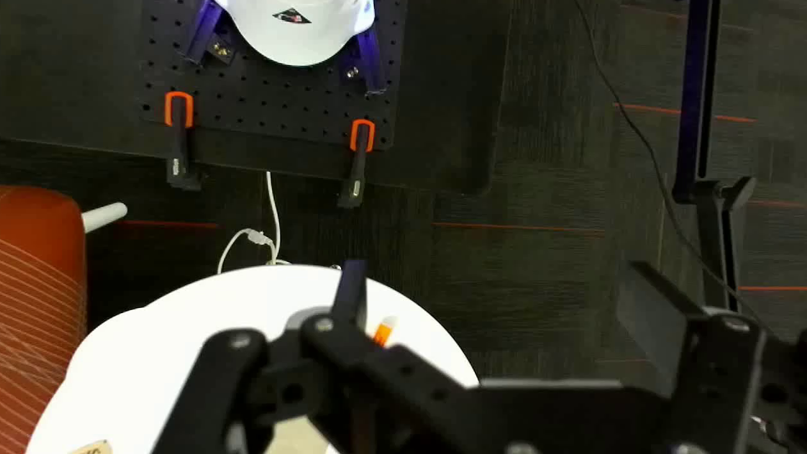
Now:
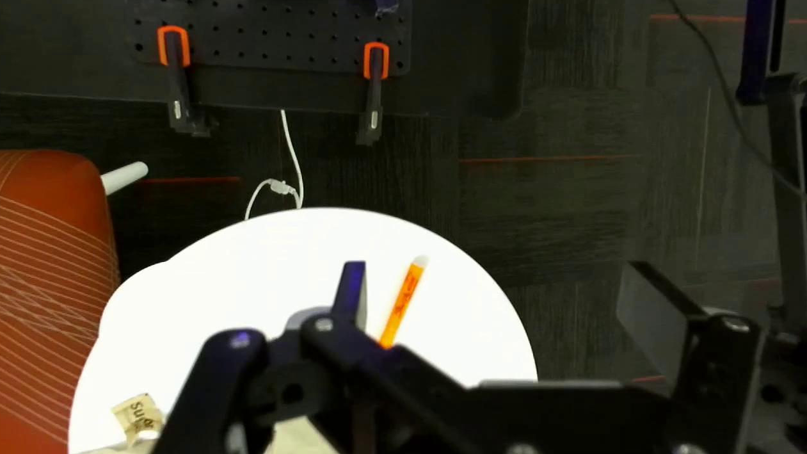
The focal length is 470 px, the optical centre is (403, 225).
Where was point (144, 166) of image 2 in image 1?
[123, 207]
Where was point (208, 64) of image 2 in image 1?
[208, 128]
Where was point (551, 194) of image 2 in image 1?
[518, 262]
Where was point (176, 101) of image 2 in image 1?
[175, 159]
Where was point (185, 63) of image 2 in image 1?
[187, 124]
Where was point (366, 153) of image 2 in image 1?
[344, 210]
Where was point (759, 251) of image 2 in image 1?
hidden
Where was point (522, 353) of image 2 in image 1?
hidden
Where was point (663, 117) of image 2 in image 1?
[624, 196]
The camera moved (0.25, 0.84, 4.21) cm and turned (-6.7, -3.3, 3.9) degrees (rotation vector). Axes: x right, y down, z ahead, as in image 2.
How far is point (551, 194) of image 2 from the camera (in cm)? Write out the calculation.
In image 1: (518, 262)
Lens distortion: small
Corrected for the turn = (518, 262) rotated by (6.7, 3.3, -3.9) degrees = (547, 198)
Parallax in x = 547 - 551 = -4 px, too small to triangulate
Estimated depth ≈ 146.7 cm
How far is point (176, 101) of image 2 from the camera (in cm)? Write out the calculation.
In image 1: (175, 159)
Lens distortion: small
Corrected for the turn = (175, 159) rotated by (6.7, 3.3, -3.9) degrees = (197, 119)
Parallax in x = 197 - 176 = 21 px
Pixels from centre = 197 - 403 = -206 px
Depth = (focal length × move right - pixels from centre × move ahead) / parallax = (470 × 0.25 - (-206) × 4.21) / 21 = (117.5 - (-867.26)) / 21 = 984.76 / 21 = 46.9 cm
